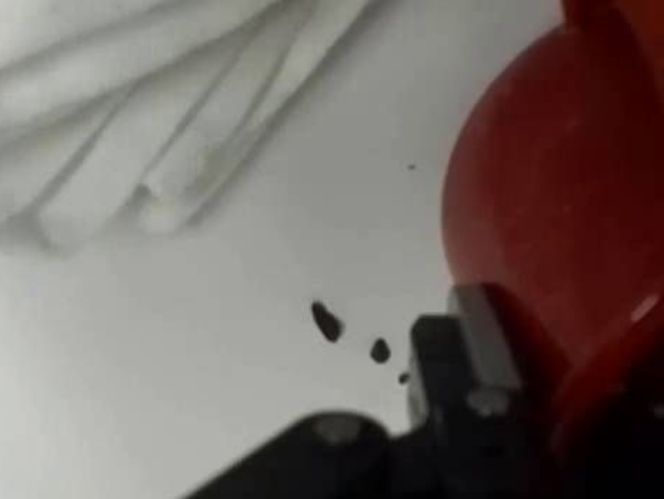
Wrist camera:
[request] What's the range from the camera to the mug at <569, 153>?
(A) 154 mm (B) 71 mm
[reply] (A)
[request] Check which of point <62, 355> and point <223, 15> is farther from the camera.
(A) point <223, 15> (B) point <62, 355>
[reply] (B)
[request] What distance is there between point <62, 100> and the mug at <569, 153>?
(A) 147 mm (B) 268 mm (C) 81 mm
[reply] (C)
